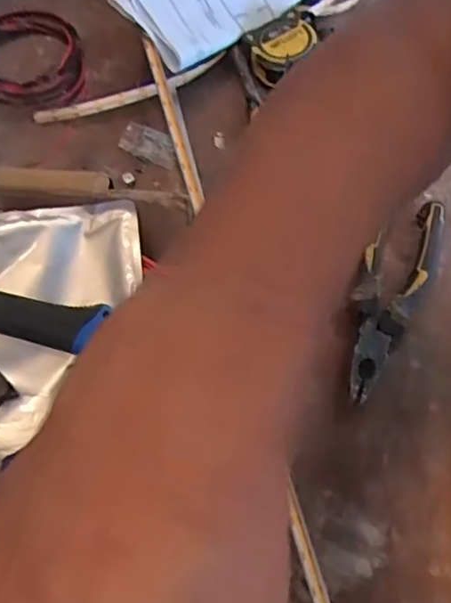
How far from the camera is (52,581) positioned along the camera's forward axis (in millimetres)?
118

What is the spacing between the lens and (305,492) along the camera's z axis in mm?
421

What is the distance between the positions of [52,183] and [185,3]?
239 mm

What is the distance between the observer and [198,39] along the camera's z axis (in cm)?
55.4

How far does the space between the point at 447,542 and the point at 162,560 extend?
1.160 feet

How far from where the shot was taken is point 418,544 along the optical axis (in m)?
0.405

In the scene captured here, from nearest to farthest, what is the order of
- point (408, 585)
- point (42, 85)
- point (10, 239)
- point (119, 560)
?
1. point (119, 560)
2. point (408, 585)
3. point (10, 239)
4. point (42, 85)

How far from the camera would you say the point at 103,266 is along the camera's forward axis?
0.456 metres

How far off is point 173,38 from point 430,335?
35.2 centimetres

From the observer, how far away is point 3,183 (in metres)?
0.459

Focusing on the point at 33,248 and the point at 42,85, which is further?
the point at 42,85

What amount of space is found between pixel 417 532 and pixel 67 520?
0.354 meters

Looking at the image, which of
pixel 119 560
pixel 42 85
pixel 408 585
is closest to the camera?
pixel 119 560

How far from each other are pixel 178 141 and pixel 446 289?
0.851 ft

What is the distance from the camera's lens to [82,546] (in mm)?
120

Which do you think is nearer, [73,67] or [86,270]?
[86,270]

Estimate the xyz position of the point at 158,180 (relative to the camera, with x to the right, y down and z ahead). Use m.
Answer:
(-0.063, -0.114, 0.553)

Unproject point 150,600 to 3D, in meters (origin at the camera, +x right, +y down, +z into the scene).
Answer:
(-0.016, 0.062, 0.117)

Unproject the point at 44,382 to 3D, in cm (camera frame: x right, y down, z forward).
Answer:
(-13.7, 6.2, 43.7)

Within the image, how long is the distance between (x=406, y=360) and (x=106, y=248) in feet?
0.836

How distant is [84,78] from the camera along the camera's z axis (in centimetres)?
61.4

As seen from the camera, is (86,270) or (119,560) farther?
(86,270)

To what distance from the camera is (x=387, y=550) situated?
404 mm
